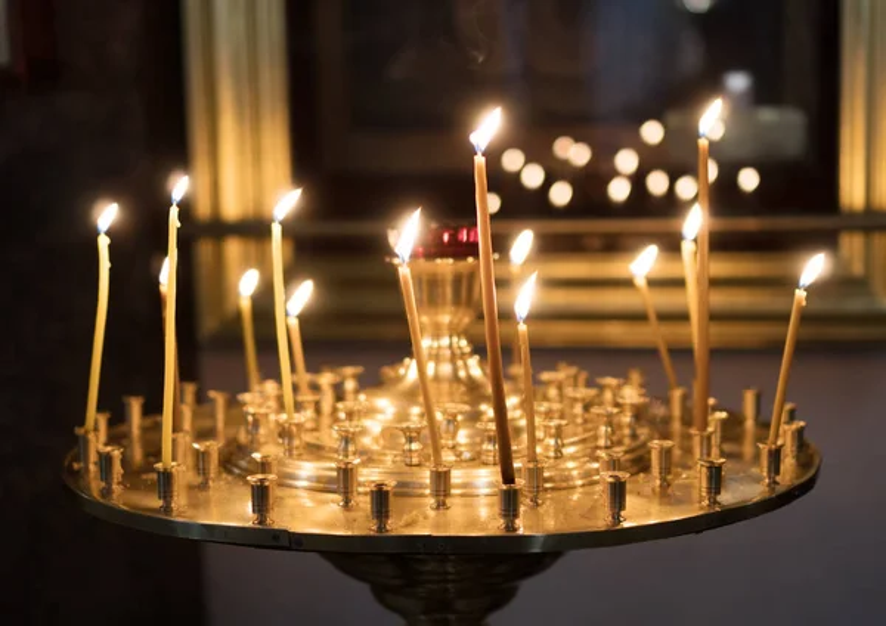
Question: Can you estimate how far the spot at pixel column 835, row 412 is from the lit candle seen at column 490, row 298? Write numbers in words.
Answer: eighty-seven centimetres

Question: distance camera the lit candle seen at column 490, row 298
Write numbers in words.
Answer: one hundred seventeen centimetres

Question: Report the depth value at the spot at pixel column 204, row 517. Write numbers in words.
Answer: one hundred nineteen centimetres

Question: Work out whether the thin white candle seen at column 170, row 327 or the spot at pixel column 747, row 136 is the more distant one.
Answer: the spot at pixel column 747, row 136

